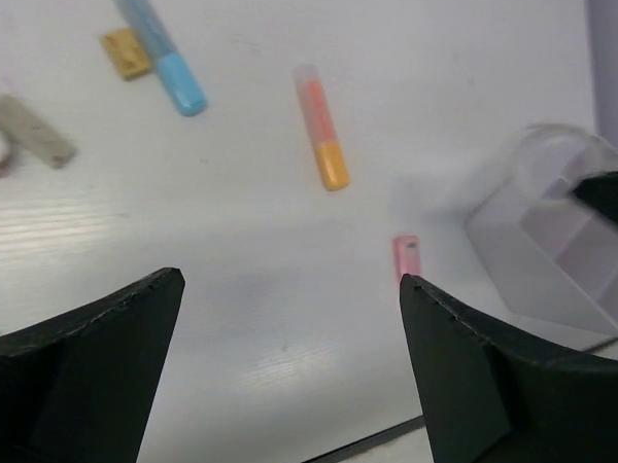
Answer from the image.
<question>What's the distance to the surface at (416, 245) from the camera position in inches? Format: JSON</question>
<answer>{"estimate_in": 17.2}</answer>
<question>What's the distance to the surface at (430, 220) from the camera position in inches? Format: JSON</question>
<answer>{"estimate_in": 17.7}</answer>
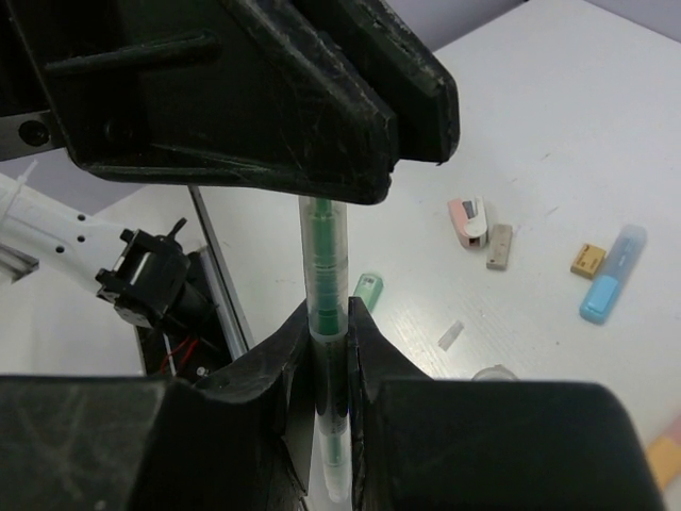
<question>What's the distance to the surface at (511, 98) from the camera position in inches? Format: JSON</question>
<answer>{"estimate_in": 23.5}</answer>
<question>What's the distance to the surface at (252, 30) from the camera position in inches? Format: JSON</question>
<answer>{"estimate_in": 2.5}</answer>
